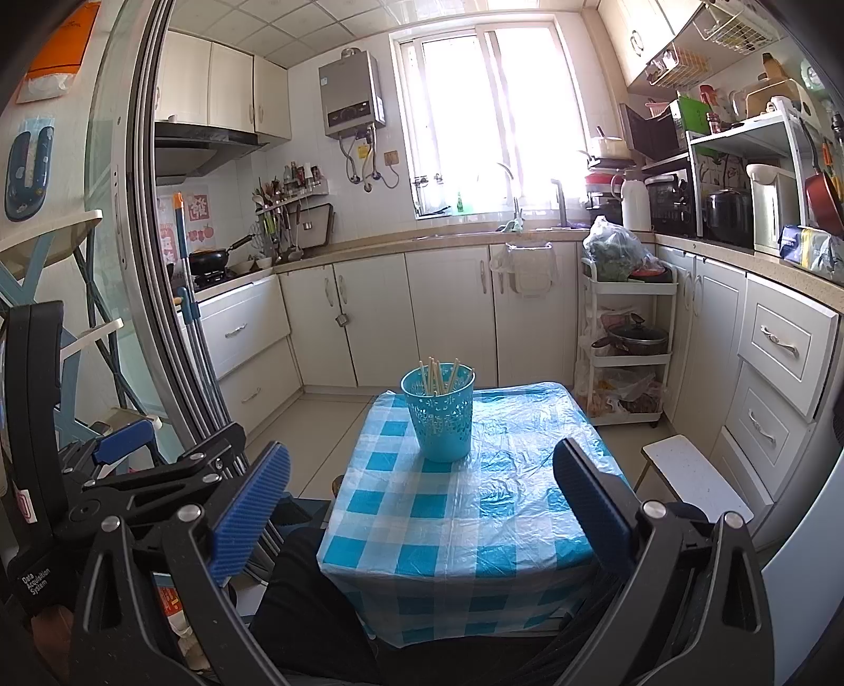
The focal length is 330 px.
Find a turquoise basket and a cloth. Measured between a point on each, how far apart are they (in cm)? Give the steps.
Turquoise basket: at (441, 418), depth ≈ 53.7 cm
Cloth: at (473, 546), depth ≈ 39.5 cm
Offset across the image ≈ 16.8 cm
Depth offset = 53.7 - 39.5 = 14.2 cm
Distance = √(offset across the image² + depth offset²) = √(16.8² + 14.2²) = 22.0 cm
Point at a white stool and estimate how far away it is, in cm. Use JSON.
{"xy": [681, 465], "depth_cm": 59.5}
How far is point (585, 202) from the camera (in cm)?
151.1
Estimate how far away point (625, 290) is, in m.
0.934
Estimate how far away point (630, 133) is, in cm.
96.8
